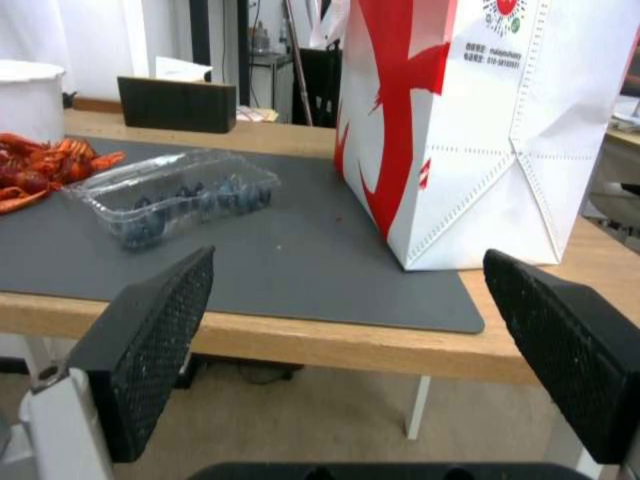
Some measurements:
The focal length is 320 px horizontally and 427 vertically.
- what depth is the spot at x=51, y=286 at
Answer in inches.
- 10.5 inches
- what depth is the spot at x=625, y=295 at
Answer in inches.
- 13.1 inches
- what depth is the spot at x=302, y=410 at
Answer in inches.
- 46.3 inches
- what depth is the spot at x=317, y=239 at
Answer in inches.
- 14.5 inches
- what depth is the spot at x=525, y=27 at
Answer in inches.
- 10.5 inches
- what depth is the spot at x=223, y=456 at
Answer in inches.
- 40.3 inches
